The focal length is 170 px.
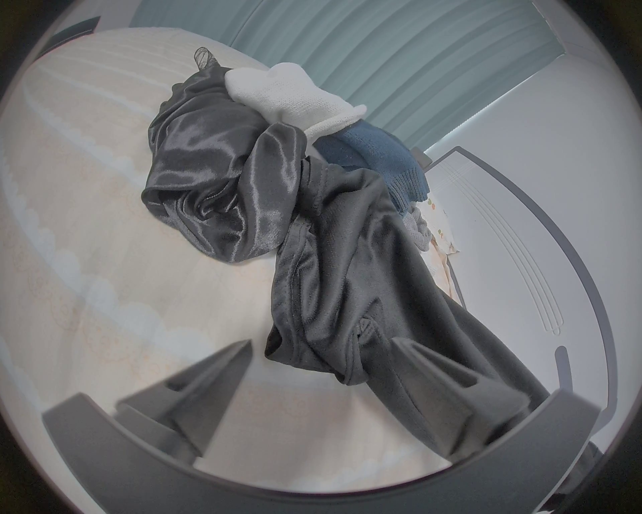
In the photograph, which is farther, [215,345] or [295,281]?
[295,281]

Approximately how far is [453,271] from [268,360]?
703 millimetres

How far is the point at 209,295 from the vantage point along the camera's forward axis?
0.085m

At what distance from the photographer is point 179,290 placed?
0.075 m

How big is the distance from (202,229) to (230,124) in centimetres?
8.1

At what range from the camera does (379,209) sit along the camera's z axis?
15.4cm

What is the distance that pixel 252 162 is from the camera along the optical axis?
97mm

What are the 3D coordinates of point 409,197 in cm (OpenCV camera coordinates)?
(14.0, -9.2, 24.6)

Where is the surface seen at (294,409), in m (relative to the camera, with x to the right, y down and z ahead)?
(-0.015, 0.089, 0.080)

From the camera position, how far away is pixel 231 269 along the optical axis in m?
0.100

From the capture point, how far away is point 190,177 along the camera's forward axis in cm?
8.2

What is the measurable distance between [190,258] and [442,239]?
2.418 ft

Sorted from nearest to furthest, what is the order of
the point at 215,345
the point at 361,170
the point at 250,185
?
the point at 215,345 → the point at 250,185 → the point at 361,170

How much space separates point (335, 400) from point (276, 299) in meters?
0.082

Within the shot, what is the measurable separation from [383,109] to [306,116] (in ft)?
4.462

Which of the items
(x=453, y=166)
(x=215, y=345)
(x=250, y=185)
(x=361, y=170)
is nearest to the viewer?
(x=215, y=345)

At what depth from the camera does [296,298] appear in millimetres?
111

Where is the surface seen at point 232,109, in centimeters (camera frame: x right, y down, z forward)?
(-7.4, -12.4, 10.9)

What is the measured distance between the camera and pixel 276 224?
4.32 inches

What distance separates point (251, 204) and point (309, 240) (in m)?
0.050

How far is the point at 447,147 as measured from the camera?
0.917 m

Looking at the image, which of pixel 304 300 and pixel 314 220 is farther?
pixel 314 220

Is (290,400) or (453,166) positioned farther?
(453,166)
